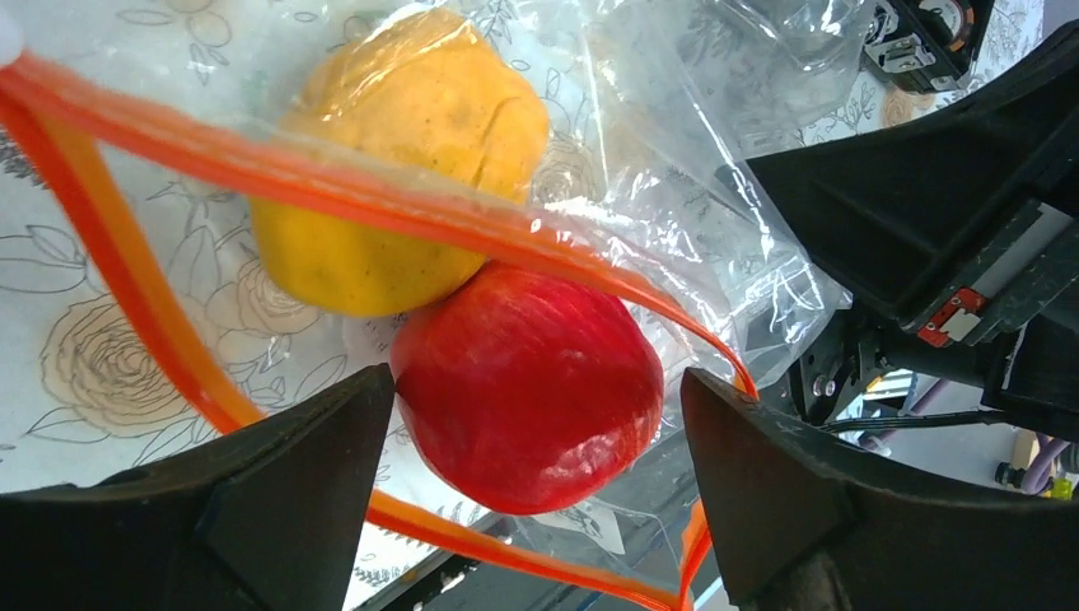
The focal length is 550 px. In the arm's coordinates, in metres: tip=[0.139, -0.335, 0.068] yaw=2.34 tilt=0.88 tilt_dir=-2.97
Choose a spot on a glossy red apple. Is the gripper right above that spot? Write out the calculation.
Glossy red apple: at (526, 368)
Spot straight below the gripper: (534, 380)
Offset right in the image ≈ -0.004 m
Offset up in the image ≈ 0.006 m
Image right, in the arm's axes = (cos(yaw), sin(yaw)) = (cos(2.34), sin(2.34)) = (-0.696, 0.718)
Image up, in the arm's axes = (-sin(yaw), cos(yaw)) = (-0.718, -0.696)
Move = offset right × image right + offset up × image up = -0.004 × (-0.696, 0.718) + 0.006 × (-0.718, -0.696) = (-0.002, -0.007) m
New position = tip + move = (0.139, -0.335) + (-0.002, -0.007) = (0.137, -0.342) m
Length of the move = √((-0.002)² + (-0.007)²) = 0.007 m
Lined up (within 0.02 m)? 0.007 < 0.02, so yes
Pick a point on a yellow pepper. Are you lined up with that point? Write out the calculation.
Yellow pepper: at (414, 98)
Spot straight below the gripper: (534, 380)
Offset right in the image ≈ -0.022 m
Offset up in the image ≈ 0.074 m
Image right, in the arm's axes = (cos(yaw), sin(yaw)) = (cos(2.34), sin(2.34)) = (-0.696, 0.718)
Image up, in the arm's axes = (-sin(yaw), cos(yaw)) = (-0.718, -0.696)
Move = offset right × image right + offset up × image up = -0.022 × (-0.696, 0.718) + 0.074 × (-0.718, -0.696) = (-0.038, -0.067) m
New position = tip + move = (0.139, -0.335) + (-0.038, -0.067) = (0.101, -0.402) m
Length of the move = √((-0.038)² + (-0.067)²) = 0.077 m
Lined up (within 0.02 m)? 0.077 ≥ 0.02, so no
